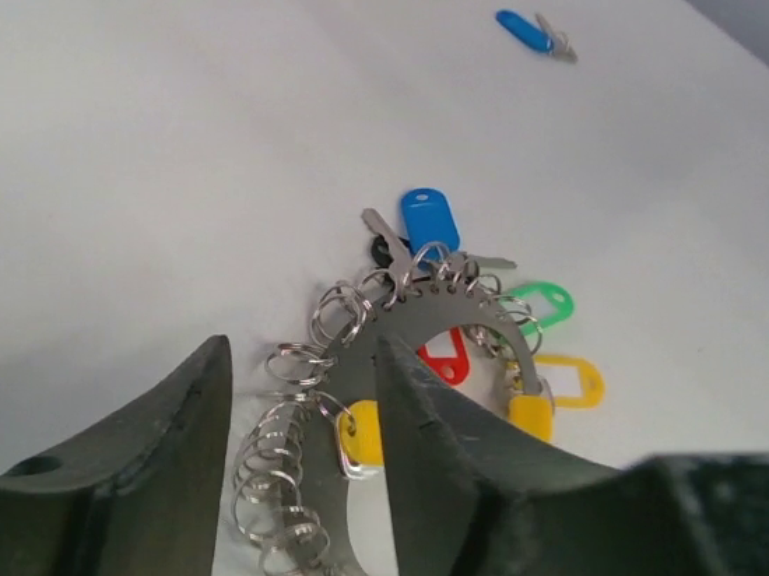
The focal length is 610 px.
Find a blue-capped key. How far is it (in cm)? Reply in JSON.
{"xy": [427, 214], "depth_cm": 28.2}
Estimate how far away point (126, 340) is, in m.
0.213
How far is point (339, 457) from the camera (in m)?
0.212
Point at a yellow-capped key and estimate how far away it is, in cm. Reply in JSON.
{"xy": [361, 445], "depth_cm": 21.6}
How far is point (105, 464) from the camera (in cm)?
7.3
